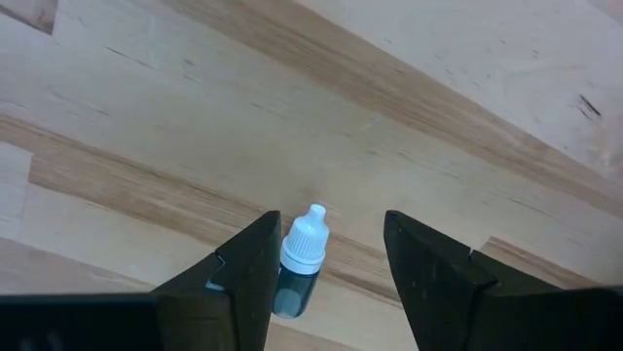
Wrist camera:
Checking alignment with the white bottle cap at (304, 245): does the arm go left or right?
left
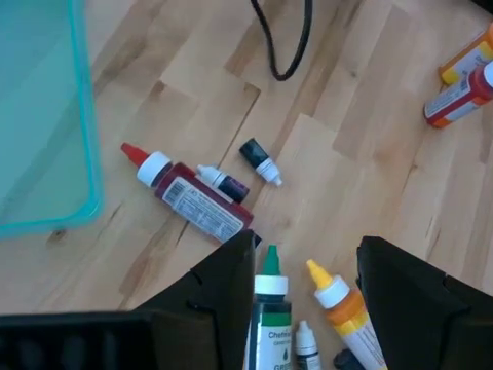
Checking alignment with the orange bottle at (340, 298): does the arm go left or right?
right
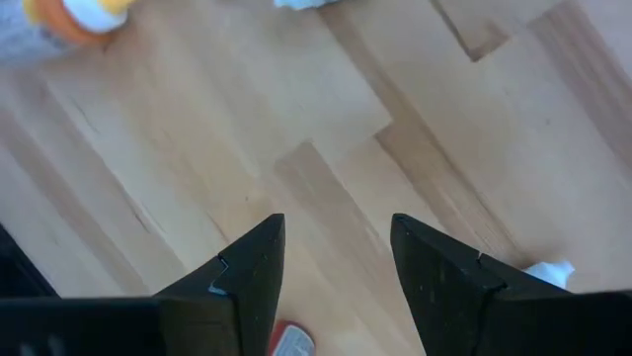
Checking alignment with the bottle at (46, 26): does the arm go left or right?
left
